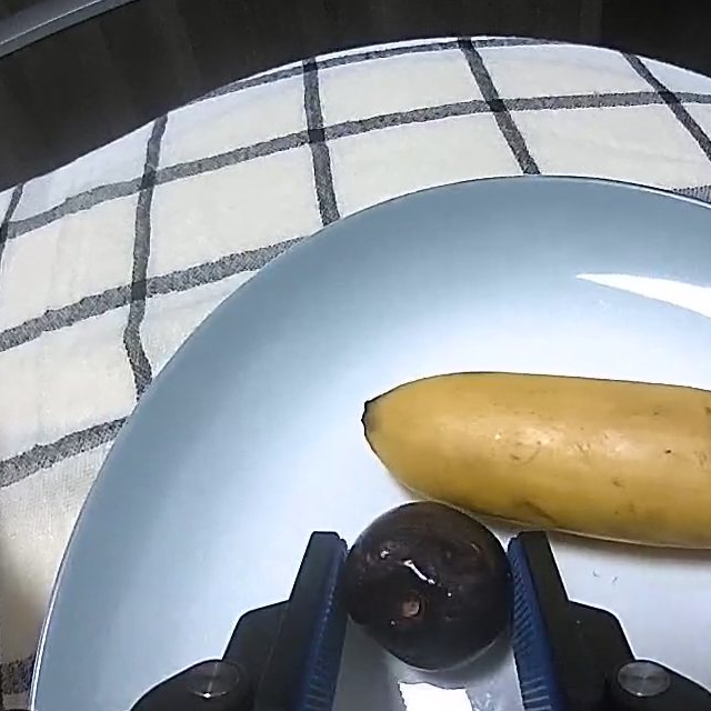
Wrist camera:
Prompt: If a robot mixed up left and right and fetched what it thought was the left one of the banana at pixel (647, 464) and the dark plum at pixel (424, 579) in this image, which would it bring, the dark plum at pixel (424, 579) or the banana at pixel (647, 464)?
Response: The banana.

Prompt: If you kept only the pixel columns with index below width / 2, would the banana at pixel (647, 464) still be visible?
Response: No.

Prompt: Which side edge of the frame is the checked cloth at pixel (4, 329) closest to: right or left?
Response: Left.

Prompt: Moving your eyes downward from the top of the picture, which do you hit first: the dark plum at pixel (424, 579) or the banana at pixel (647, 464)?
Response: The banana.

Prompt: If a horizontal line sweeps up the photo from its bottom edge, which would it touch first, the dark plum at pixel (424, 579) or the banana at pixel (647, 464)?
Response: The dark plum.

